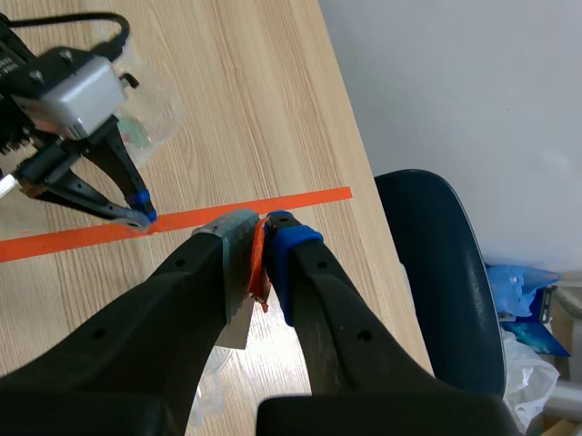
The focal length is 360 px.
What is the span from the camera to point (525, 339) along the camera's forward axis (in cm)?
183.5

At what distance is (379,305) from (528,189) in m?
1.042

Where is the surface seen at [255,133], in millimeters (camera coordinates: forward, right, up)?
(513, -58, 118)

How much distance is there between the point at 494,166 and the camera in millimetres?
1228

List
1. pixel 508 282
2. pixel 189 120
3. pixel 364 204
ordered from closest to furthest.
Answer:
pixel 189 120 < pixel 364 204 < pixel 508 282

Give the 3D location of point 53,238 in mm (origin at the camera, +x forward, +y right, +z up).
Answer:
(350, -242, -23)

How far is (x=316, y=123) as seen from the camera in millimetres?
582

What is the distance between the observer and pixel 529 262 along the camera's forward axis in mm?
1742

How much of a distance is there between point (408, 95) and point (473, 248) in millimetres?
617

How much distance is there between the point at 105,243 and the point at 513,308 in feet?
6.170

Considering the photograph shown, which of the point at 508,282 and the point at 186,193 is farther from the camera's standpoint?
the point at 508,282

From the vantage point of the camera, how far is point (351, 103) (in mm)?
1156

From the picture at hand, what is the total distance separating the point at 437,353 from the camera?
0.622 metres

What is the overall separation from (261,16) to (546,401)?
2.202 metres

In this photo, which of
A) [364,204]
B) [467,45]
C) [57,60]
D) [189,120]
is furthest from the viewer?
[467,45]

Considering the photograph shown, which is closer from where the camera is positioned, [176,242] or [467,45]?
[176,242]

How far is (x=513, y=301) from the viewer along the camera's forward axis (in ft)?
5.642

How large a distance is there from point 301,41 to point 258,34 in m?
0.085

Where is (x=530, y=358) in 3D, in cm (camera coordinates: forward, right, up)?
(178.0, 118.7, -72.4)

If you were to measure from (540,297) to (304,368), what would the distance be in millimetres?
1773

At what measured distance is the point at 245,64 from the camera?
531 mm

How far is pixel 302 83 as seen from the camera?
0.587 m

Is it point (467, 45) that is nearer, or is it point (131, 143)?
point (131, 143)
